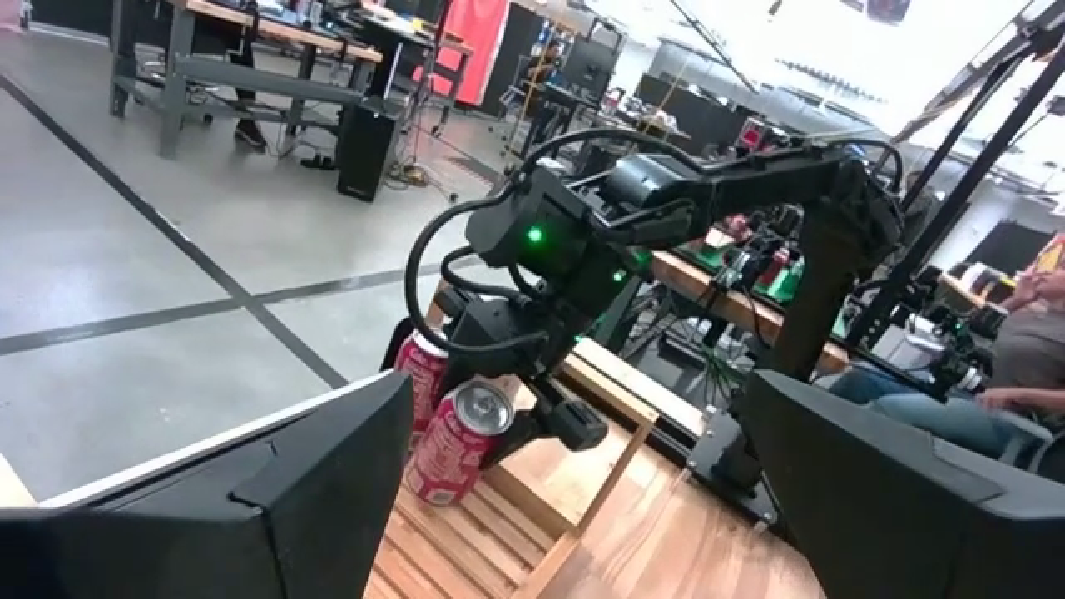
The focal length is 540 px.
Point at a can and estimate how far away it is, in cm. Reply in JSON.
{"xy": [456, 440], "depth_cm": 47.1}
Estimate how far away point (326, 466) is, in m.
0.071
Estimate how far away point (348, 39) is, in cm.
348.0
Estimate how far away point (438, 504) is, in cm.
50.8
